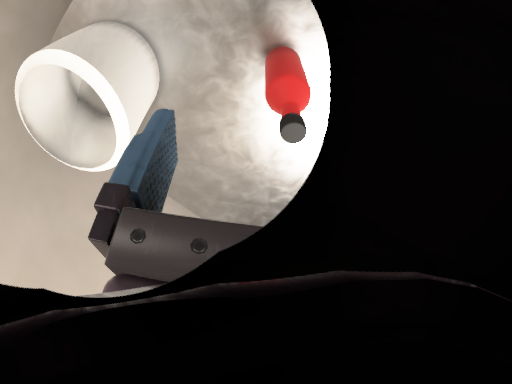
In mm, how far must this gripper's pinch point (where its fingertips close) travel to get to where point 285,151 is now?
500

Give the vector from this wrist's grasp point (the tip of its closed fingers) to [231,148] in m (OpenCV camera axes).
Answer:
(-0.067, -0.091, 0.486)

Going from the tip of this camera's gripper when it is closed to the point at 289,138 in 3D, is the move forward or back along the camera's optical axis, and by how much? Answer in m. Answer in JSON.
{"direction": "forward", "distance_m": 0.152}

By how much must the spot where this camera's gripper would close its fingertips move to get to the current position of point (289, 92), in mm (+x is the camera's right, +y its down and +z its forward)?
(42, -111, 170)

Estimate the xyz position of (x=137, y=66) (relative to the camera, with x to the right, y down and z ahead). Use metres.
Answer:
(-0.210, -0.223, 0.346)

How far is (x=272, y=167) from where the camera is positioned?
0.667 metres

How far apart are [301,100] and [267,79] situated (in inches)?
2.80

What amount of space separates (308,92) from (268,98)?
2.31 inches

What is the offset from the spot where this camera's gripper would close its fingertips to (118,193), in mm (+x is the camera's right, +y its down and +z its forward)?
(-50, 24, -57)

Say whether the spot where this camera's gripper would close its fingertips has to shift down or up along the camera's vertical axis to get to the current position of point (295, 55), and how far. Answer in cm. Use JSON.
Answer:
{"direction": "up", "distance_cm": 22.1}

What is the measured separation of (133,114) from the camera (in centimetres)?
35.0

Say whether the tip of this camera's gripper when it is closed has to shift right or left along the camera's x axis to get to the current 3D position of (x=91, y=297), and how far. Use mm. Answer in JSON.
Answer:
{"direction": "left", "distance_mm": 15}

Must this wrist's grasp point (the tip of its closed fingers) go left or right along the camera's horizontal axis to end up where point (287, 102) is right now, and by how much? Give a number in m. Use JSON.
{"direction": "right", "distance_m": 0.038}

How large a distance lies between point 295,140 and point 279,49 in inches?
8.75

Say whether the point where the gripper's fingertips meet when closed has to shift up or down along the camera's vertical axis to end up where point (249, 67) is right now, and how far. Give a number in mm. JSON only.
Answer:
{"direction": "up", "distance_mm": 228}

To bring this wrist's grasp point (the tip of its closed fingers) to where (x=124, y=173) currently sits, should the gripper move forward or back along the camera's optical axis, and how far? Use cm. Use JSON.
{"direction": "back", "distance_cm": 5.0}

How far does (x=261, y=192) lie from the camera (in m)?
0.759

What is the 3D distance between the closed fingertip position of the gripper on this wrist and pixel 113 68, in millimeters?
319

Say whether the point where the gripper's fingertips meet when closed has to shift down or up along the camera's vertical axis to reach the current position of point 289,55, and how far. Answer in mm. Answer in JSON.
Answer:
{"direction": "up", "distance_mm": 211}

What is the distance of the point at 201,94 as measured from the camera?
1.600 feet
